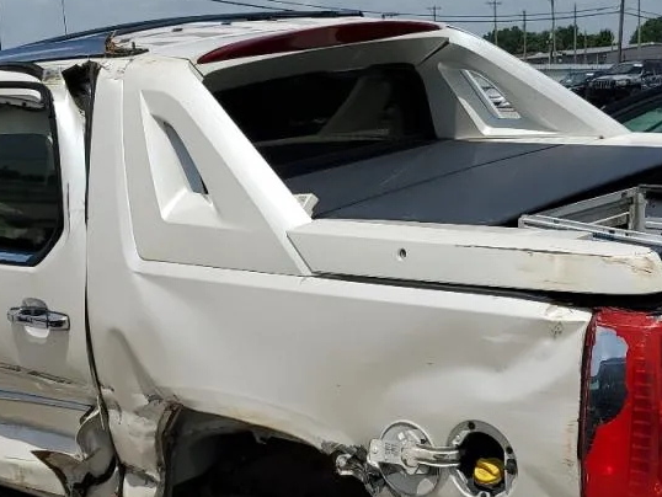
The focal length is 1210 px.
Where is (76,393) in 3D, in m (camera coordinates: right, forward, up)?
(-0.83, 3.96, -0.48)

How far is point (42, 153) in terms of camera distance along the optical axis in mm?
4067

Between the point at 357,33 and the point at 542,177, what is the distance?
0.87m

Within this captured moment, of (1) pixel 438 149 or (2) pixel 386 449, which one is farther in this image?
(1) pixel 438 149

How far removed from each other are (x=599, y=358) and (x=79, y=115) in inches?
78.3

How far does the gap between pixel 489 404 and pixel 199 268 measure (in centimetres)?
101

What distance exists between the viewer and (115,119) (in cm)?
374

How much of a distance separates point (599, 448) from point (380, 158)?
2.00 meters

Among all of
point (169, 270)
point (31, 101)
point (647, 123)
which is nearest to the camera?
point (169, 270)

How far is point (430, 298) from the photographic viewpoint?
290 centimetres

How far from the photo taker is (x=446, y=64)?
488 centimetres

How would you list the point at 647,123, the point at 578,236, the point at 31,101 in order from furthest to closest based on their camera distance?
the point at 647,123, the point at 31,101, the point at 578,236

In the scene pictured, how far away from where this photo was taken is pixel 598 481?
269 cm

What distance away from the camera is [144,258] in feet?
11.8

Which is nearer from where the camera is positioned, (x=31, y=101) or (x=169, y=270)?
(x=169, y=270)

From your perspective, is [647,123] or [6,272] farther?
[647,123]

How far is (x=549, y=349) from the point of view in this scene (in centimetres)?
272

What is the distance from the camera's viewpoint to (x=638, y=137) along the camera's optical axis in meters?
4.77

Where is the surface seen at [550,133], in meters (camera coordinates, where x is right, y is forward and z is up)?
(0.87, 4.85, 0.45)

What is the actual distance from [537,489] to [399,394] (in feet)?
1.37

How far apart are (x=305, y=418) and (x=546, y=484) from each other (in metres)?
0.73

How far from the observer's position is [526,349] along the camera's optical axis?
275cm

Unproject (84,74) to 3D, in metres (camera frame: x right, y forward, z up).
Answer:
(-0.79, 3.90, 0.55)
